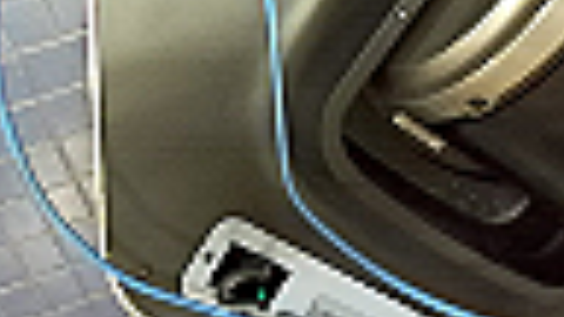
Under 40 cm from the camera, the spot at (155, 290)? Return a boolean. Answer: True
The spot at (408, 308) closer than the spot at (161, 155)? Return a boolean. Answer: False
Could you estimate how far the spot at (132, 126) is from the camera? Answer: 25.7 cm.
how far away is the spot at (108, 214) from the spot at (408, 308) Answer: Best guess: 18.6 cm.
